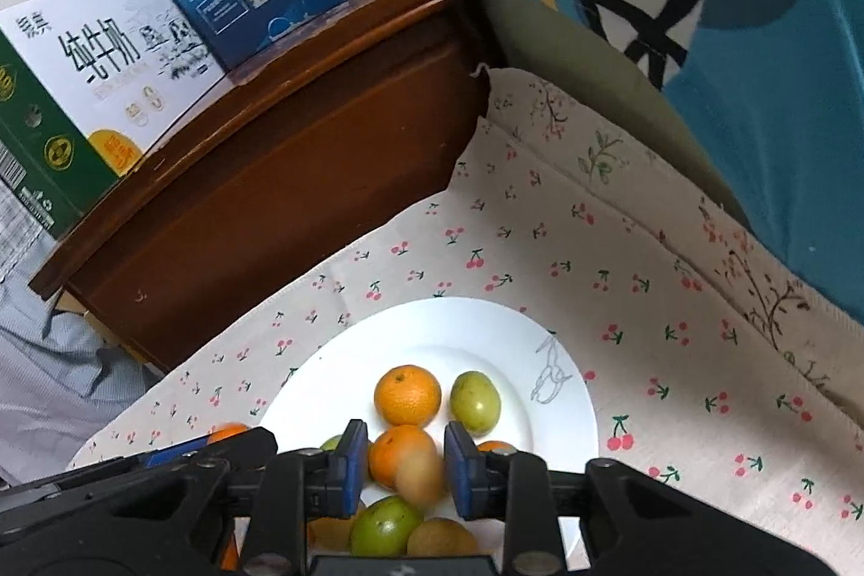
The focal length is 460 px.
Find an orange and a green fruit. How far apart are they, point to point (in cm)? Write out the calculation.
Orange: at (405, 394), depth ≈ 22.1 cm
Green fruit: at (474, 402), depth ≈ 20.5 cm
Difference in the image plane ≈ 3.1 cm
Depth difference = 22.1 − 20.5 = 1.6 cm
Total distance = √(difference in the image plane² + depth difference²) = √(3.1² + 1.6²) = 3.5 cm
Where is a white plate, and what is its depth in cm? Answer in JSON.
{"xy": [443, 335], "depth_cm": 26.0}
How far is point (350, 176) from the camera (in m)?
0.356
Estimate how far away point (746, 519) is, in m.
0.127
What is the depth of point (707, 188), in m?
0.139
